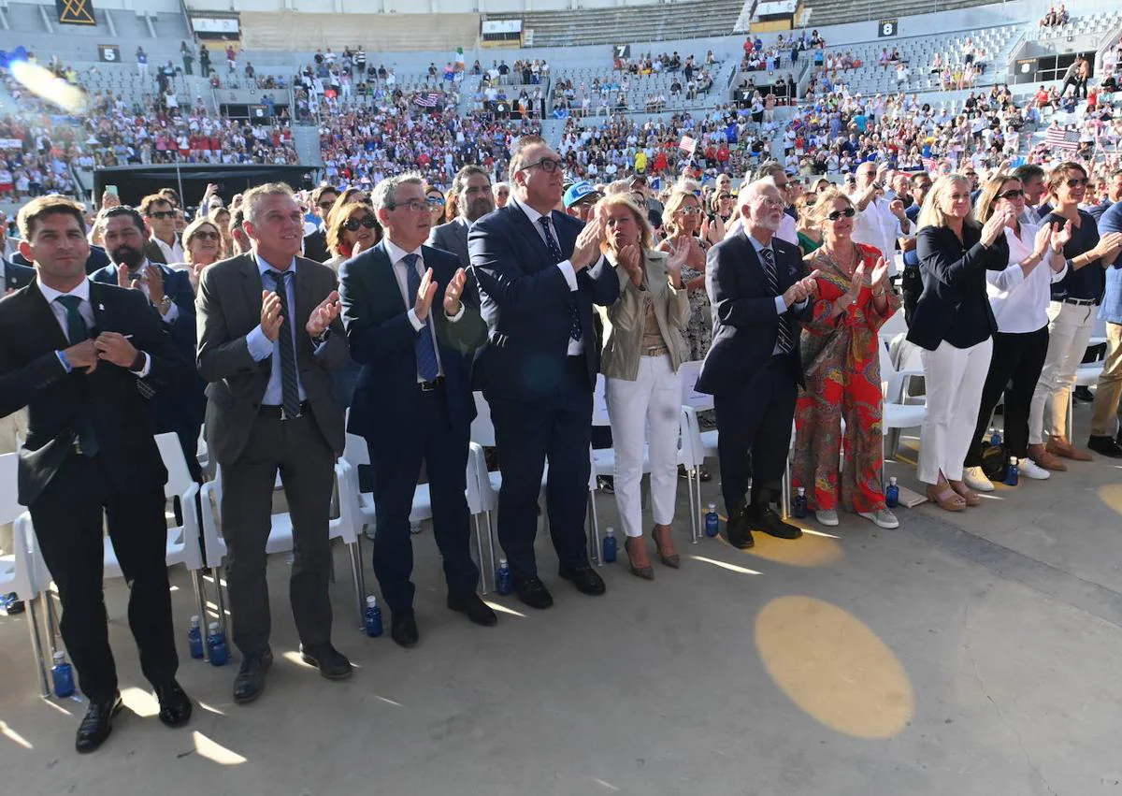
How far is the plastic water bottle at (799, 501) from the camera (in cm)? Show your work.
Edges: (799, 486), (799, 519)
Actual size ~ 20.2 cm
Apparent size = 519 - 486 = 33 px
Focal length ~ 780 px
Distance = focal length * actual size / apparent size = 780 * 20.2 / 33 = 477.5 cm
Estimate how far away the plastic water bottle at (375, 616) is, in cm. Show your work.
Edges: (368, 594), (376, 637)
Actual size ~ 20.4 cm
Apparent size = sqrt((376 - 368)**2 + (637 - 594)**2) = 44 px
Distance = focal length * actual size / apparent size = 780 * 20.4 / 44 = 361.6 cm
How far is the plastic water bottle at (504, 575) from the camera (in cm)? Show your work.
Edges: (501, 560), (506, 595)
Actual size ~ 18.5 cm
Apparent size = sqrt((506 - 501)**2 + (595 - 560)**2) = 35 px
Distance = focal length * actual size / apparent size = 780 * 18.5 / 35 = 412.3 cm
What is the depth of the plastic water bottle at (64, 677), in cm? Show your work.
Edges: (60, 650), (65, 698)
Actual size ~ 20.2 cm
Apparent size = sqrt((65 - 60)**2 + (698 - 650)**2) = 48 px
Distance = focal length * actual size / apparent size = 780 * 20.2 / 48 = 328.2 cm
